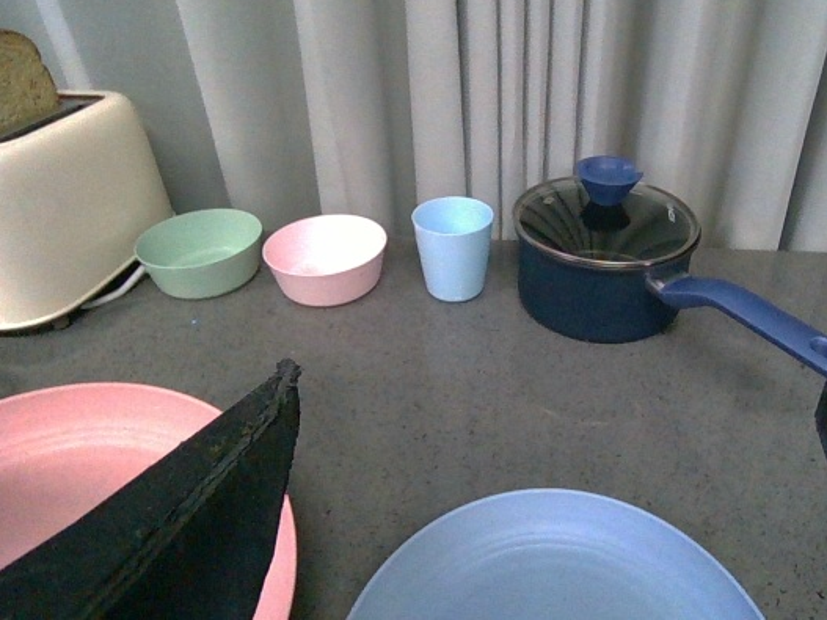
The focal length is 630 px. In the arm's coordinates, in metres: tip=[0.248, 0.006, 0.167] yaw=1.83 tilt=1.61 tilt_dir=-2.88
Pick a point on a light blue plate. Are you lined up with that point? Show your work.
Light blue plate: pixel (550, 558)
Spot straight below the gripper: below the picture
Error right in the picture ≈ 0.011 m
Error up in the picture ≈ 0.158 m
Picture right, in the arm's axes = (cos(yaw), sin(yaw)) = (cos(1.83), sin(1.83)) = (-0.256, 0.967)
Picture up, in the arm's axes = (-sin(yaw), cos(yaw)) = (-0.967, -0.256)
Move = error right × picture right + error up × picture up = 0.011 × (-0.256, 0.967) + 0.158 × (-0.967, -0.256) = (-0.156, -0.030) m
New position = tip + move = (0.248, 0.006) + (-0.156, -0.030) = (0.092, -0.024) m
Length of the move = √((-0.156)² + (-0.030)²) = 0.159 m
Lined up (within 0.02 m)? 0.159 ≥ 0.02, so no
